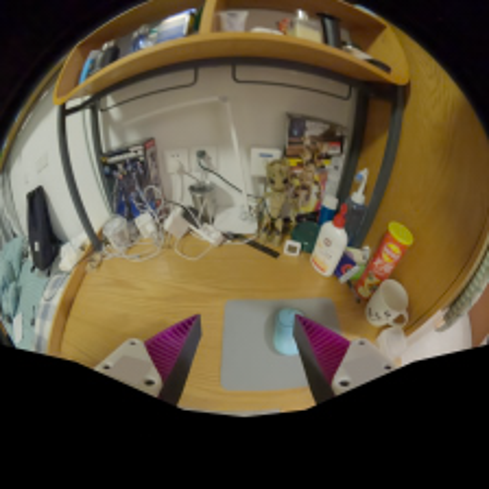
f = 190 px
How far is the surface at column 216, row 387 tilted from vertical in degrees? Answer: 90
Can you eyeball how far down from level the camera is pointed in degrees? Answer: 43
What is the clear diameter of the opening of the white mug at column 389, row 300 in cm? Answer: 8.3
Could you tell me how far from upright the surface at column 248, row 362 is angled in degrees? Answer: 89
